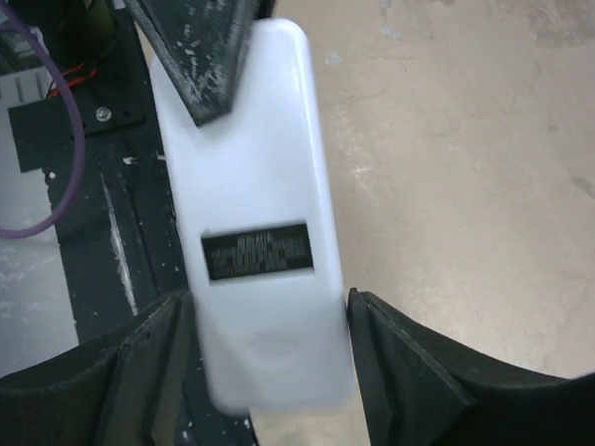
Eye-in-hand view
<question>Gripper pointing at the white remote control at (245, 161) with under 2 cm of offset from its axis? (Y/N)</question>
<answer>N</answer>
<question>What's the distance from my viewpoint to the white remote control?</question>
<answer>14.0 cm</answer>
